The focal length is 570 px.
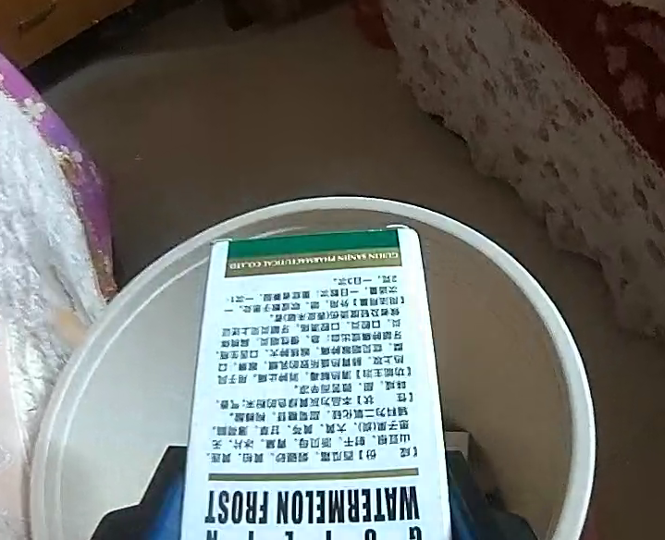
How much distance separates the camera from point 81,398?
0.278 m

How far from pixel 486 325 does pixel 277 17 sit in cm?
115.6

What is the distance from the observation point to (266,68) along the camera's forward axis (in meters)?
1.143

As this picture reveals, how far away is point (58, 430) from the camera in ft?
0.861

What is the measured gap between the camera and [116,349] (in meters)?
0.298

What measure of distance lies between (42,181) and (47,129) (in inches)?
5.57

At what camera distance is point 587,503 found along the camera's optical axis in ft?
0.583

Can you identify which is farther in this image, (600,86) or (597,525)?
(597,525)

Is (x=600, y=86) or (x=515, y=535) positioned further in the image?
(x=600, y=86)

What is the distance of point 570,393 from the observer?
0.204m

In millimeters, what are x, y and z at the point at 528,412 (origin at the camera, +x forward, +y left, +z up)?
(257, -95, -68)

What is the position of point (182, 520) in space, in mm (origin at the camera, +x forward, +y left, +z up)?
(95, 27, -46)

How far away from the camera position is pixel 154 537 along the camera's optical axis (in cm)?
8.2

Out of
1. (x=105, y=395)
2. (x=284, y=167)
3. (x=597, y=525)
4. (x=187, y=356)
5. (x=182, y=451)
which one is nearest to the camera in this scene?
(x=182, y=451)

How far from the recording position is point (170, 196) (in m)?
0.966

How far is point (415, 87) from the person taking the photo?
0.847 m

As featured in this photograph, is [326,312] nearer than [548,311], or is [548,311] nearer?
[326,312]

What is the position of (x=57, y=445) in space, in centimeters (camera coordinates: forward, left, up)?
(25.8, 14.1, -8.9)

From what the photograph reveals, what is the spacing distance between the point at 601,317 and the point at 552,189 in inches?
6.32

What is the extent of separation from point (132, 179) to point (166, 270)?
0.793 meters

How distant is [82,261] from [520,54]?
492 mm

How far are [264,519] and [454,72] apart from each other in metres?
0.678

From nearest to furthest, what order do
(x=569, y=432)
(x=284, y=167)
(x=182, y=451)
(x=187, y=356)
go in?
(x=182, y=451) → (x=569, y=432) → (x=187, y=356) → (x=284, y=167)
